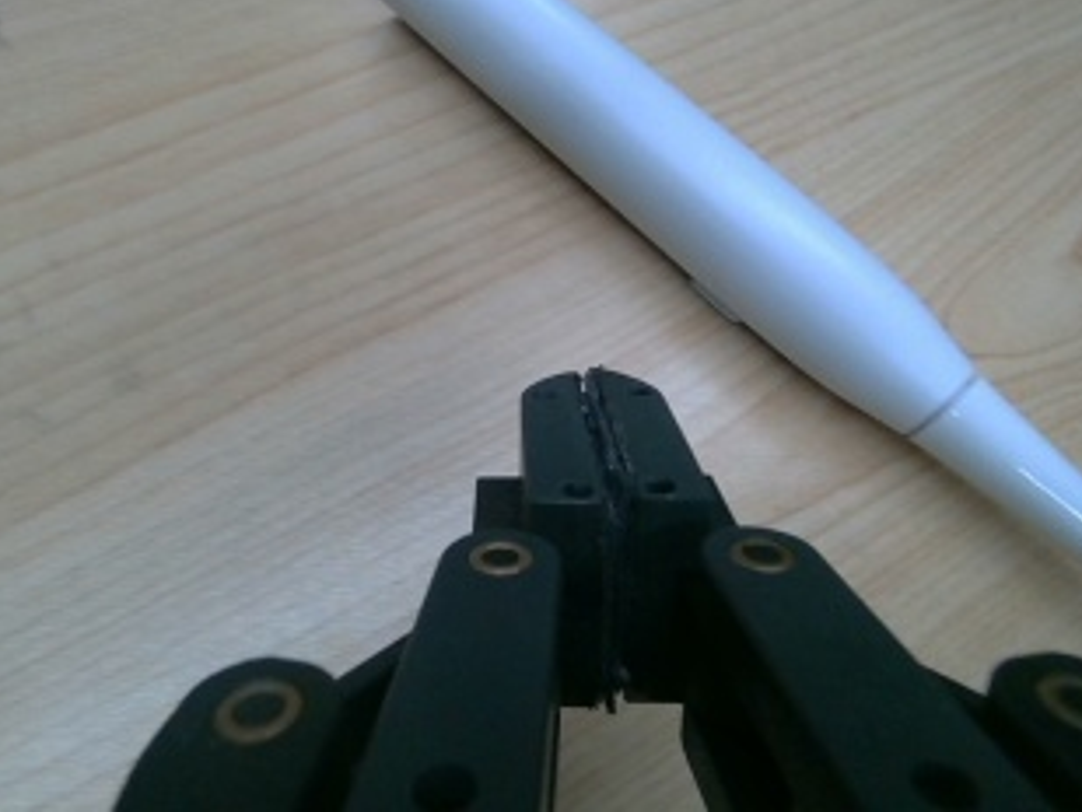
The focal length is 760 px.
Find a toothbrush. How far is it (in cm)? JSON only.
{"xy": [740, 236], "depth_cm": 14.2}
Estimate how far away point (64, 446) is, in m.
0.132
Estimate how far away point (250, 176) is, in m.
0.160
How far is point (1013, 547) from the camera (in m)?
0.136
